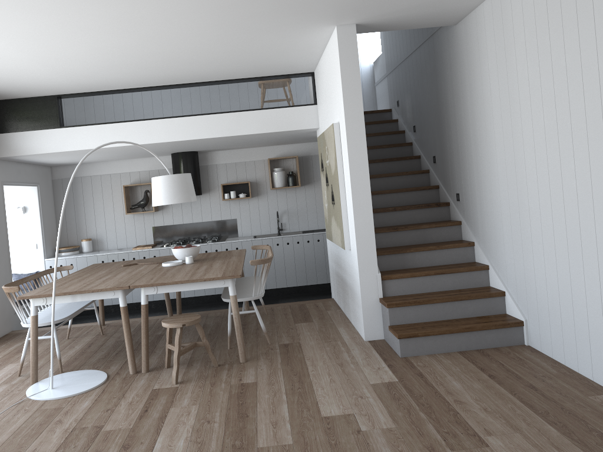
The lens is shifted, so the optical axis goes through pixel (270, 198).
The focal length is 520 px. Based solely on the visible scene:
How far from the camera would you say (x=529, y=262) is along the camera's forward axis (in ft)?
13.2

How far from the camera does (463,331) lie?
4.16 meters

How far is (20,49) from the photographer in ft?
14.7

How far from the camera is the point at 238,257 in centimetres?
560

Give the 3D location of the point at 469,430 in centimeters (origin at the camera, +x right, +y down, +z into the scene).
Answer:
(110, 129, 288)

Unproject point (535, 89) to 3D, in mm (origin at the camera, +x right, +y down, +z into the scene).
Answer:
(1887, -780, 3723)

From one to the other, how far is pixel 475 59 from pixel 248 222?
457cm

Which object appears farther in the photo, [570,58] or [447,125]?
[447,125]

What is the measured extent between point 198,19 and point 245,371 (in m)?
2.85

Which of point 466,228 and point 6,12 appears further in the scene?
point 466,228

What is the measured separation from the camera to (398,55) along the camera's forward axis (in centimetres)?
692

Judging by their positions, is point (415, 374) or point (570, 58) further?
point (415, 374)

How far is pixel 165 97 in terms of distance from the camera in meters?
6.44

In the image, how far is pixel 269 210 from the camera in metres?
8.32

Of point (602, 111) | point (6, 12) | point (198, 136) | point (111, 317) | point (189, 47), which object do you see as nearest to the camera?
point (602, 111)

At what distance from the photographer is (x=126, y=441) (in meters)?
3.14

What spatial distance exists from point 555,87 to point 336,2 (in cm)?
171

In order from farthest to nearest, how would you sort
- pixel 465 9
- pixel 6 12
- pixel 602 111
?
pixel 465 9
pixel 6 12
pixel 602 111

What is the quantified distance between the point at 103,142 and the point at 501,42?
450 cm

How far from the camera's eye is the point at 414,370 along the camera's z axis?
3852mm

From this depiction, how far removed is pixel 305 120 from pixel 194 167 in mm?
2250

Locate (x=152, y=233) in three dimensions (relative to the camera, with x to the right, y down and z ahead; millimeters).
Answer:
(-1893, 560, 8268)

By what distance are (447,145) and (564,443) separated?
3389 millimetres
